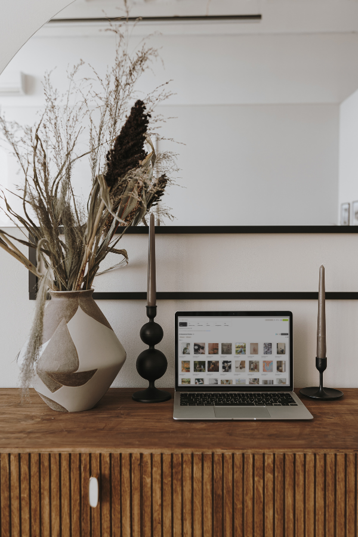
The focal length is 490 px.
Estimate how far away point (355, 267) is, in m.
1.366
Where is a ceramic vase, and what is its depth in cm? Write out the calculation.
Location: (76, 352)
Opposite edges: (72, 411), (80, 290)
Span in the image = √((80 − 72)² + (411 − 290)²) = 121 px
True span ≈ 27.8 cm
Distance from the camera = focal length × true span / span in the image = 490 × 27.8 / 121 = 112.6 cm
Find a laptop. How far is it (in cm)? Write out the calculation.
Location: (235, 366)
Opposite edges: (175, 351), (292, 380)
Span in the image = √((292 − 175)² + (380 − 351)²) = 121 px
True span ≈ 31.1 cm
Distance from the camera = focal length × true span / span in the image = 490 × 31.1 / 121 = 125.9 cm
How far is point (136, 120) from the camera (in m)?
1.043
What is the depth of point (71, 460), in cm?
100.6
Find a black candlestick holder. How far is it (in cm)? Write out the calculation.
Location: (151, 361)
Opposite edges: (151, 306), (151, 401)
Span in the image = 401 − 306 = 95 px
True span ≈ 24.2 cm
Distance from the camera = focal length × true span / span in the image = 490 × 24.2 / 95 = 124.8 cm
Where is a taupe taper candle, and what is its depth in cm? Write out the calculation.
Location: (151, 265)
Opposite edges: (151, 213), (151, 304)
Span in the image = 304 − 213 = 91 px
True span ≈ 23.2 cm
Distance from the camera = focal length × true span / span in the image = 490 × 23.2 / 91 = 124.9 cm
